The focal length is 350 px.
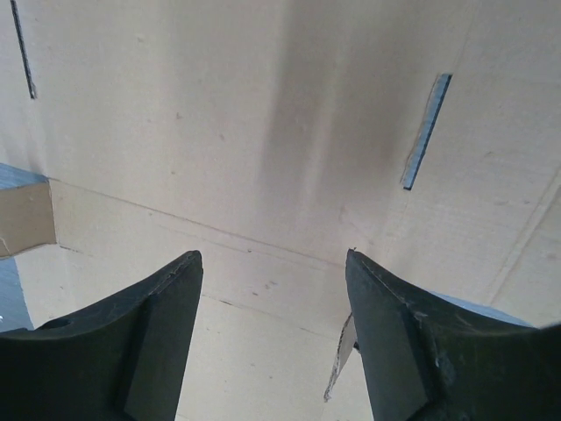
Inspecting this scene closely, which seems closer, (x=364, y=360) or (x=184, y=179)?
(x=364, y=360)

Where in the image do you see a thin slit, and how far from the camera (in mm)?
(425, 132), 172 mm

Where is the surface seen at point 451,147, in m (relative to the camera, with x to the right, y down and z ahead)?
(0.088, -0.033, 0.171)

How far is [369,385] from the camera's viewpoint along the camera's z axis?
11.3cm

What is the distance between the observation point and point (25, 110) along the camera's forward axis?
244 millimetres

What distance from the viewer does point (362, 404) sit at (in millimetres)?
269

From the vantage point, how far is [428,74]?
0.528ft

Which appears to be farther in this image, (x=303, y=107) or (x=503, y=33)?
(x=303, y=107)

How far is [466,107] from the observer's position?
0.530ft

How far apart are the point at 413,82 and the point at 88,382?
17.1cm

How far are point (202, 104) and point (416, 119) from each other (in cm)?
11.8

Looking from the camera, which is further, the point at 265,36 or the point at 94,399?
the point at 265,36

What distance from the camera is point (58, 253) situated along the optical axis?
30.5 cm

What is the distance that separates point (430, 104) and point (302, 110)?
0.064m

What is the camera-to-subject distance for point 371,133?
18.0 centimetres

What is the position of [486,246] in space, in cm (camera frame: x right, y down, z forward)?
(11.5, 1.7, 18.7)

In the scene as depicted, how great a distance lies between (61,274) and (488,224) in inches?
13.55

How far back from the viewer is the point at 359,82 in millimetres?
171
